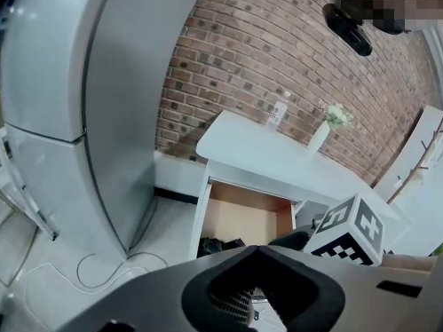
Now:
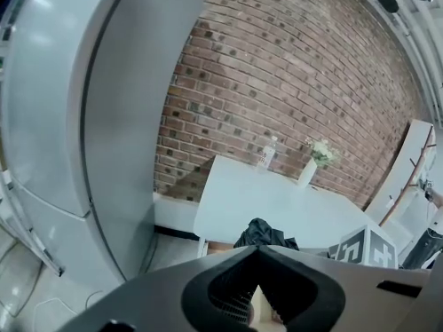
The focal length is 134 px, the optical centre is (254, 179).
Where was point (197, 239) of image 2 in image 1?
[198, 203]
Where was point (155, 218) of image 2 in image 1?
[156, 180]
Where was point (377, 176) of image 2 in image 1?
[386, 157]
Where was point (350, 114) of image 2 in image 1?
[365, 84]
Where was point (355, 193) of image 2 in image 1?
[363, 170]
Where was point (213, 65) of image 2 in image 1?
[227, 18]
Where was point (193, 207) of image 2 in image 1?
[196, 167]
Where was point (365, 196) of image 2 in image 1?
[372, 176]
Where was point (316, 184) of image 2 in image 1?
[325, 153]
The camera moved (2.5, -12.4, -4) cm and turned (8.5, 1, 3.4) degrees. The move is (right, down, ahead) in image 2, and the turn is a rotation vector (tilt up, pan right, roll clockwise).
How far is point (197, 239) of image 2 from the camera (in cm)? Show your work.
Match in image 1: (198, 203)
Lens distortion: too large to triangulate
Depth by eye ~ 99.7 cm
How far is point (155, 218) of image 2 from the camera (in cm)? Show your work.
Match in image 1: (156, 180)
Lens distortion: too large to triangulate
Depth by eye ~ 84.6 cm
